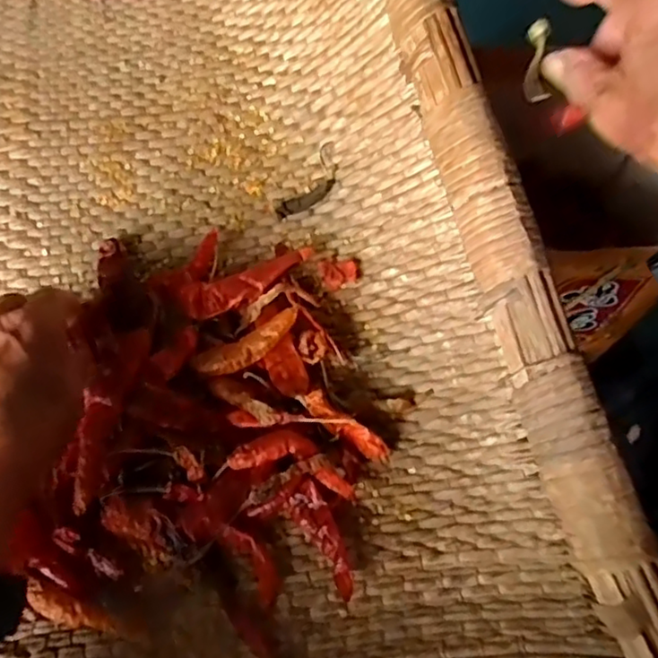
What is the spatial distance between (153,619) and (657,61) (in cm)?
34.9

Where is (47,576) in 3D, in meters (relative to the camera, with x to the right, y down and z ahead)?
(-0.145, 0.127, 0.326)

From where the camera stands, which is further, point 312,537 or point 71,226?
point 71,226

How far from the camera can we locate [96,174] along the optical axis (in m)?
0.442

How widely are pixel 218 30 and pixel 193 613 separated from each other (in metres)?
0.434

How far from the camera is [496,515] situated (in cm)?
34.3

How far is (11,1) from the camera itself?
1.700 feet

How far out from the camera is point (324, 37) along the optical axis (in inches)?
18.31

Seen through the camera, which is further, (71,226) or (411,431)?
(71,226)

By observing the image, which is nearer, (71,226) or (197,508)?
(197,508)

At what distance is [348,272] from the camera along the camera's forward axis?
1.344 ft

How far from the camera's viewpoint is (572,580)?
0.322 metres

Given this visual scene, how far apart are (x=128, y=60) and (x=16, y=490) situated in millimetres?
364

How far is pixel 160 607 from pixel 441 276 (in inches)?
9.49

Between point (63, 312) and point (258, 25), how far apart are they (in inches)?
11.95

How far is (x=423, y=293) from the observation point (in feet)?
1.275

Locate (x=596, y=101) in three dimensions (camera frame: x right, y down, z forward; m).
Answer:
(0.124, -0.105, 0.293)

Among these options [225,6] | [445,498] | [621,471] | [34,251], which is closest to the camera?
[621,471]

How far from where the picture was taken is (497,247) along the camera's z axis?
0.354m

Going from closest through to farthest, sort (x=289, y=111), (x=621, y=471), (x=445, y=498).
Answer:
(x=621, y=471), (x=445, y=498), (x=289, y=111)

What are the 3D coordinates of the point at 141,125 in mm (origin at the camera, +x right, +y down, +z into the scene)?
(-138, -149, 466)

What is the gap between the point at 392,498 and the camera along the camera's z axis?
359 millimetres

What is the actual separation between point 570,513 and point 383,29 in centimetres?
32.4
